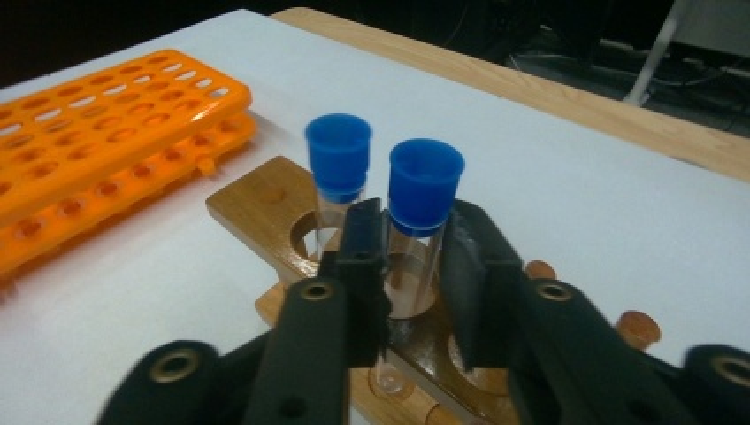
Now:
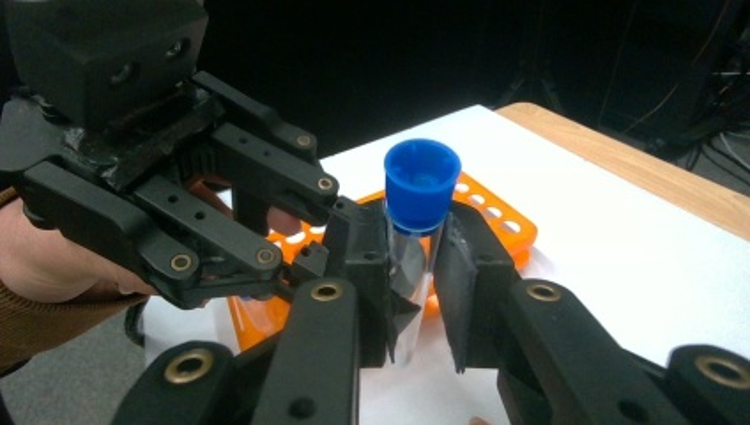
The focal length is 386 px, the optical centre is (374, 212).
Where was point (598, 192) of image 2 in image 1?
[347, 67]
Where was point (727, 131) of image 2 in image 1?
[515, 53]
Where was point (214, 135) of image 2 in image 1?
out of view
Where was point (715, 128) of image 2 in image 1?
[505, 50]
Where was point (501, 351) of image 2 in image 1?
on the gripper
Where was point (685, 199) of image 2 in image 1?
[431, 67]
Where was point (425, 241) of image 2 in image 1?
moved
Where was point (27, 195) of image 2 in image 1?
out of view
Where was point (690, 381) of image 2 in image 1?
on the gripper
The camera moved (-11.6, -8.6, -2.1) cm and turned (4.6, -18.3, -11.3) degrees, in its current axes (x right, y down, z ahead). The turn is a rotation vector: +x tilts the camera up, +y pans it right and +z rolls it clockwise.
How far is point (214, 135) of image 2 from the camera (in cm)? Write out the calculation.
Match in image 1: out of view, so can't triangulate
Depth ≈ 14.3 cm
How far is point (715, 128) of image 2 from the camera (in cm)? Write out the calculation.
Match in image 1: (505, 50)
Lens distortion: small
Without the rotation = (505, 50) rotated by (-4.6, 18.3, 11.3) degrees = (692, 104)
Shift in y = 104 - 128 = -24 px
Pixels from centre = 104 - 212 = -108 px
Depth = (focal length · move down - pixels from centre · move ahead) / shift = (386 · (-8.6) - (-108) · (-2.1)) / (-24) = (-3319.6 - 226.8) / (-24) = -3546.4 / (-24) = 147.8 cm
